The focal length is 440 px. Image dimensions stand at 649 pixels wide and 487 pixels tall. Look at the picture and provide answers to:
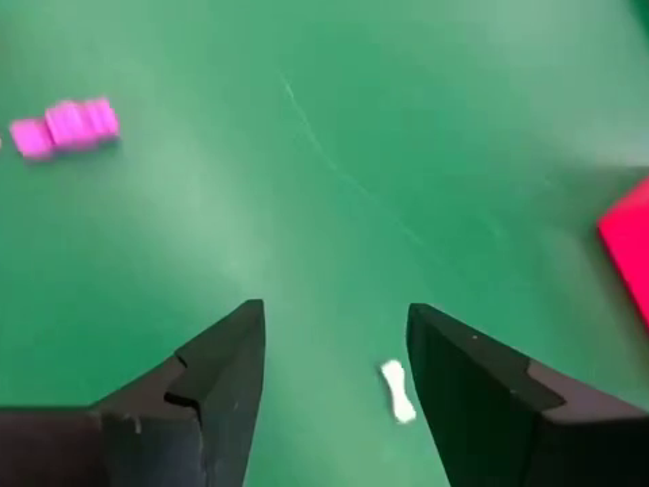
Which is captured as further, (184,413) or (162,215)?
(162,215)

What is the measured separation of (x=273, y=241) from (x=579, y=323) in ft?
0.607

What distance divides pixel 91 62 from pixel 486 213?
0.654 feet

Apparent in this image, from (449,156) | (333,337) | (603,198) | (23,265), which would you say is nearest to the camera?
(23,265)

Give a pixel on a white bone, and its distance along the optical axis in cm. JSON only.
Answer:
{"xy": [398, 390], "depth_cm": 20.4}

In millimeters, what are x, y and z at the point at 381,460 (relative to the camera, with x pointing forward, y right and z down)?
(197, 25, 97)

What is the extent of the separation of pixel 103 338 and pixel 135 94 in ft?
0.319

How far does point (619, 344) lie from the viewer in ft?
0.876

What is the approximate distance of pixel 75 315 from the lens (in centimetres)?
15.5

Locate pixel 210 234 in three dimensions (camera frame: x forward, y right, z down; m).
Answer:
(0.178, -0.047, -0.004)

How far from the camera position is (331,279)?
7.79 inches

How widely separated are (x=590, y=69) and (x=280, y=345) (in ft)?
0.871

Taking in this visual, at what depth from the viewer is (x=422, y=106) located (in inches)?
9.10

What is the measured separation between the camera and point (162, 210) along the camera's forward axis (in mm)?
172

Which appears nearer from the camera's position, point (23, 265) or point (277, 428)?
point (23, 265)

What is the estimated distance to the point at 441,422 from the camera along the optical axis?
0.288 ft

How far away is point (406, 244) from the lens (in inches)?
8.51

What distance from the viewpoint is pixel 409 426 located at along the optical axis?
204 millimetres
